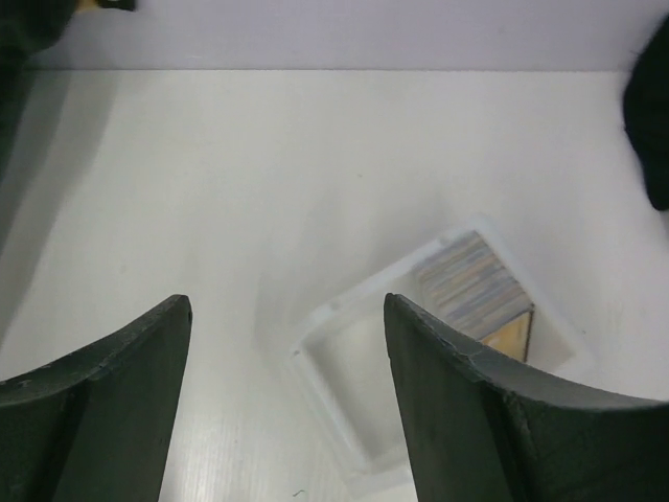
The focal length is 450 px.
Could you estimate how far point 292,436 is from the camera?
0.354m

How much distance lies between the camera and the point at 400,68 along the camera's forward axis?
1.520ft

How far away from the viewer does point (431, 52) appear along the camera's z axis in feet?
1.448

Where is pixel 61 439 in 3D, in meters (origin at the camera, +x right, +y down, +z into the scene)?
(-0.040, 0.028, 0.062)

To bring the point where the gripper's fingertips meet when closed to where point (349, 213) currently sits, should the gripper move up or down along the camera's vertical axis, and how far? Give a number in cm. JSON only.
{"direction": "up", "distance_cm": 5.1}

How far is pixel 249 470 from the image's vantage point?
346 mm

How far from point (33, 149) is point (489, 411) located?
20.48 inches

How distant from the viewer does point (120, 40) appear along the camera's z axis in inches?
17.10

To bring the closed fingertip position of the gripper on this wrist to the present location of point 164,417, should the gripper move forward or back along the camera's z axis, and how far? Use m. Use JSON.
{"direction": "back", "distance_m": 0.036}

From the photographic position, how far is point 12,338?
381mm

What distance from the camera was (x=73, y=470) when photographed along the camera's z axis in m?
0.066

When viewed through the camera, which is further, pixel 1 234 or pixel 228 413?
pixel 1 234

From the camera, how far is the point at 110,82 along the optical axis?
1.539 ft

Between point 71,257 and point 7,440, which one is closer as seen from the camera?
point 7,440

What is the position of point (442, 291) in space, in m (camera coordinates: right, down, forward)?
(0.071, 0.027, 0.310)

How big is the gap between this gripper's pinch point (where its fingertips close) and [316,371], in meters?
0.234

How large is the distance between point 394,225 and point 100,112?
0.329 meters

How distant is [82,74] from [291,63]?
0.234m

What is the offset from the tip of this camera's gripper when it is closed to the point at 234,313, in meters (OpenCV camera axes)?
(-0.071, 0.037, 0.238)

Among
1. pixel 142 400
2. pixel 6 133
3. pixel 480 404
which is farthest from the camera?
pixel 6 133

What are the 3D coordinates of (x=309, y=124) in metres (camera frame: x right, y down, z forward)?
(-0.025, -0.124, 0.446)

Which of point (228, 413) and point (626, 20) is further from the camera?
point (626, 20)

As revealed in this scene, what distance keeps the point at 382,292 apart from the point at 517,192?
0.182m

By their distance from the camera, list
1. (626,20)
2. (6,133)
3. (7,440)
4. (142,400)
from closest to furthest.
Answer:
(7,440), (142,400), (6,133), (626,20)

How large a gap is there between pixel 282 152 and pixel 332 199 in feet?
0.231

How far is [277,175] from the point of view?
0.429m

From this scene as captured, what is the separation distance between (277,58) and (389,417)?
13.95 inches
